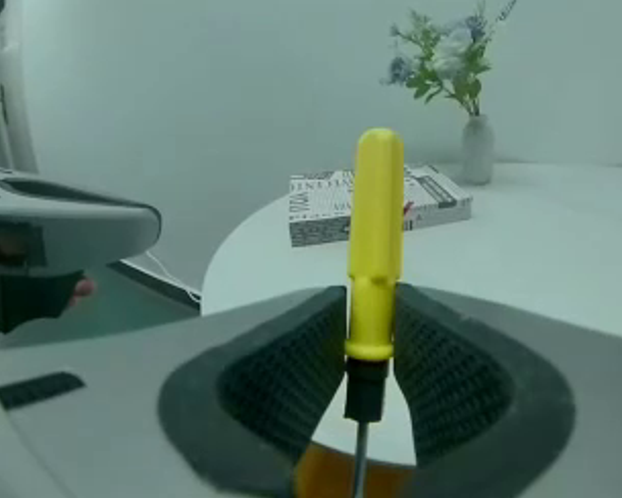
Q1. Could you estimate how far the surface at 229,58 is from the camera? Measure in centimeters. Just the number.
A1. 74.7

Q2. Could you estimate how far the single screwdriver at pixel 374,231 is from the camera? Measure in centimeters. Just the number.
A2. 11.4

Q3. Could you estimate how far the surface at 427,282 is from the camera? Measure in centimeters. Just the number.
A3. 31.5

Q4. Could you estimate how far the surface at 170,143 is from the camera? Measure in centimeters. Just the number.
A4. 102.7

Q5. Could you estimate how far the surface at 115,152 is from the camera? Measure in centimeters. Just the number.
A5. 124.5

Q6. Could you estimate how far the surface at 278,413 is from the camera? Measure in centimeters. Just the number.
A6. 9.0

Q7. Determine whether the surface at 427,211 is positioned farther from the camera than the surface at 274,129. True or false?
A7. False.

